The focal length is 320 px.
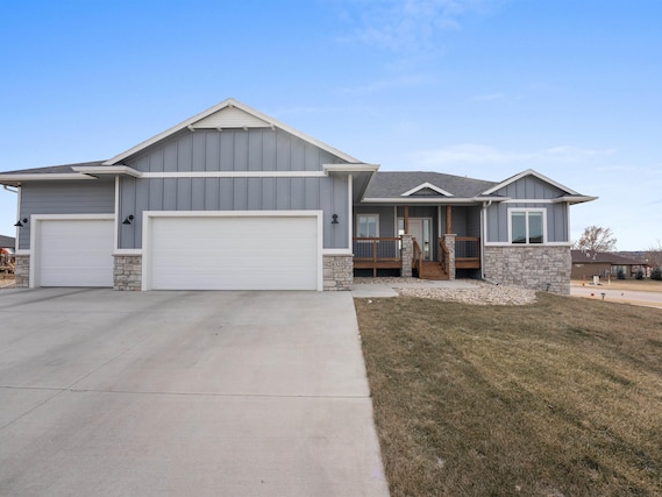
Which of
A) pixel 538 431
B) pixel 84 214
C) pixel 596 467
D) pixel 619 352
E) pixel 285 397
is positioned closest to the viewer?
pixel 596 467

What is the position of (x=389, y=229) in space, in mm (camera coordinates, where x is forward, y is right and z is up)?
(14668, 2698, 872)

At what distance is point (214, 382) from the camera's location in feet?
12.2

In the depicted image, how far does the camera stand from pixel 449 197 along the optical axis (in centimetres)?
1325

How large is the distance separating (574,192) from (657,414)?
41.1 feet

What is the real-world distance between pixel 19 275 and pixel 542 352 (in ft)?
46.3

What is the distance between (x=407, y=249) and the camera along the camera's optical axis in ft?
43.0

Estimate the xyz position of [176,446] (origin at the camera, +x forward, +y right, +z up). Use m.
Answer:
(2.58, -1.24, -1.59)

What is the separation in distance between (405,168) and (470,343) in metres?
16.0

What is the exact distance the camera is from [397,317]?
247 inches

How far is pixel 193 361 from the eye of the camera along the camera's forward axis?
427 centimetres

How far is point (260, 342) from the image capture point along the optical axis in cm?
494

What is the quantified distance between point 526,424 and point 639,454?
748mm

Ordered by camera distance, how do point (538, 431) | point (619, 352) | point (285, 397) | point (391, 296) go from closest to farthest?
point (538, 431) < point (285, 397) < point (619, 352) < point (391, 296)

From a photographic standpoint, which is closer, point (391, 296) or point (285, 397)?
point (285, 397)

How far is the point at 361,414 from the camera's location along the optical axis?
3.03m

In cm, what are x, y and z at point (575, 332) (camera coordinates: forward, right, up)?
(589, 456, -156)

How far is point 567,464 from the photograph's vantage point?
89.4 inches

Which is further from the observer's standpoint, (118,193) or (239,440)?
(118,193)

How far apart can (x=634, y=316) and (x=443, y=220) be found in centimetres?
778

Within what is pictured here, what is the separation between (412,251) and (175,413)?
37.5ft

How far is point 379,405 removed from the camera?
10.3 feet
